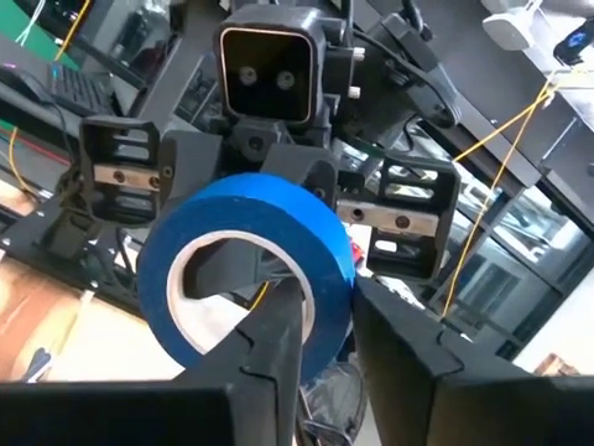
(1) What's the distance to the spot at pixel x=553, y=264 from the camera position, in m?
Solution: I'd estimate 4.060 meters.
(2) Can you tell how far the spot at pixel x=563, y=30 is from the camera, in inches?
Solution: 120.9 inches, roughly.
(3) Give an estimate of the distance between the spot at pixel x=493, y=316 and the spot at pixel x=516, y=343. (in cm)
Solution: Approximately 48.8 centimeters.
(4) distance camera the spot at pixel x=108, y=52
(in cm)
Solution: I'd say 302.4 centimeters.
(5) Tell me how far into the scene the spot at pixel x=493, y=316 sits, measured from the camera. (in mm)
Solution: Around 4128 millimeters.
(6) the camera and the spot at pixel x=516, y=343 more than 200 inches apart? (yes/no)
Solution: No
